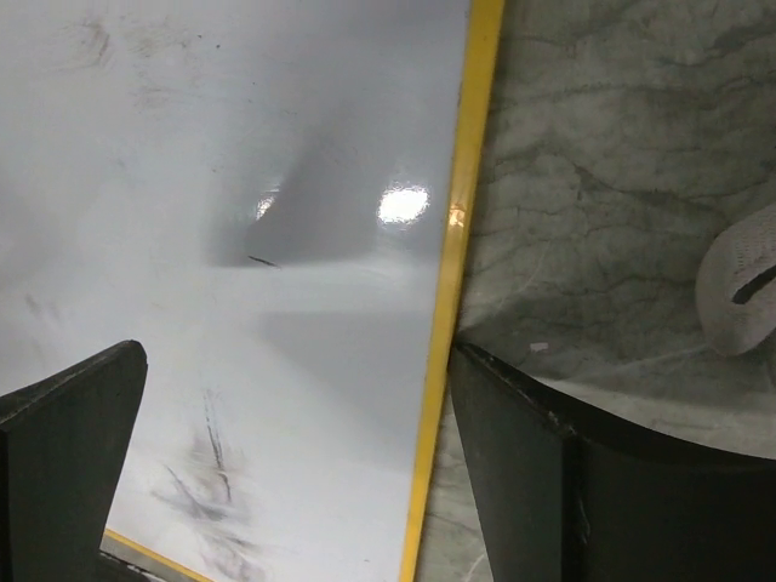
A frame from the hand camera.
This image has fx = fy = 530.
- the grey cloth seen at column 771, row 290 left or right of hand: right
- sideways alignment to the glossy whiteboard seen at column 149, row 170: 5 centimetres to the left
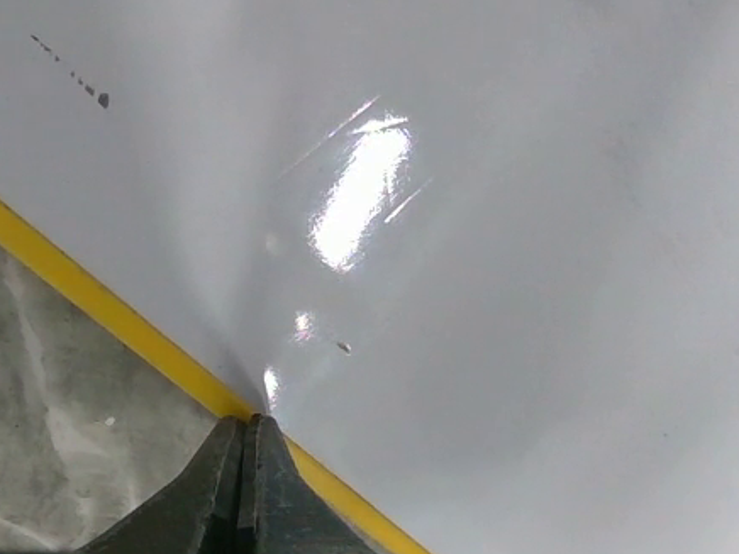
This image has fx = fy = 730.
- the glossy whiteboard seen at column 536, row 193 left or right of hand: right
